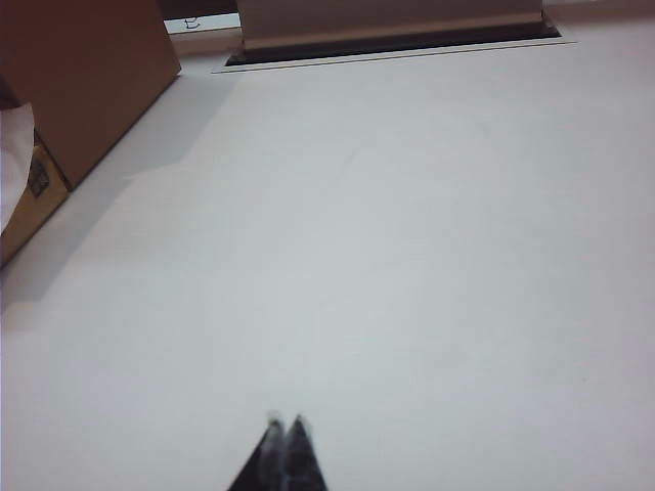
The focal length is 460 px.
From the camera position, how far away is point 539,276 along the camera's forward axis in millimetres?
255

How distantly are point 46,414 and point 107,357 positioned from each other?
0.122ft

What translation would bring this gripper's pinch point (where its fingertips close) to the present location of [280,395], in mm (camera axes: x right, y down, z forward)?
(-16, 34, 124)

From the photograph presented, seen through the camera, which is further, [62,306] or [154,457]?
[62,306]

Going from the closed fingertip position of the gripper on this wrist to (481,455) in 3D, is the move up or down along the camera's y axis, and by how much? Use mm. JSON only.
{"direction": "down", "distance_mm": 48}

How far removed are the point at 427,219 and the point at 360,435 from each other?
0.150m

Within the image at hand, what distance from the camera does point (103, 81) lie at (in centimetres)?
41.5

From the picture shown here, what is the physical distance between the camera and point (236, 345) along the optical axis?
245 millimetres

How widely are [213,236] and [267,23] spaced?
39.8 centimetres

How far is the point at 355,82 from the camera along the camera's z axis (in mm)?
479

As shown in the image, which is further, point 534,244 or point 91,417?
point 534,244

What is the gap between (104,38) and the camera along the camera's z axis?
0.417m

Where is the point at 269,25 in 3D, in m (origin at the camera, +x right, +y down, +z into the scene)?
(-0.082, -0.282, 0.602)

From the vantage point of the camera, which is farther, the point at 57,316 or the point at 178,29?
the point at 178,29

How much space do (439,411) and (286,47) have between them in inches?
20.22

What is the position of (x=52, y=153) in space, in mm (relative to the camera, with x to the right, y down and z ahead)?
(-214, -69, 357)

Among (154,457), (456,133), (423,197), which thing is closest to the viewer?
(154,457)

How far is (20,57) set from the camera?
0.329m

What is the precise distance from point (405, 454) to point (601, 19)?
21.58 inches

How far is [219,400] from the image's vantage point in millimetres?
222

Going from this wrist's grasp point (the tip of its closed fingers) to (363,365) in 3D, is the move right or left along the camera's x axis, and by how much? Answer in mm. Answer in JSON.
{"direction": "right", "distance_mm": 24}

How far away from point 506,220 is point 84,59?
1.178 feet

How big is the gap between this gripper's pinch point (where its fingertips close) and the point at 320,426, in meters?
0.119

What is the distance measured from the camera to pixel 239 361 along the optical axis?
0.237 meters

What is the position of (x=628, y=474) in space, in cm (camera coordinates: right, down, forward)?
(11.3, 8.8, 17.7)

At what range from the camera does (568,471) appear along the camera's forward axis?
0.592 ft

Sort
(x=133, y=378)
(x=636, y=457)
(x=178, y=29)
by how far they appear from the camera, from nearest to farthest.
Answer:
(x=636, y=457) < (x=133, y=378) < (x=178, y=29)
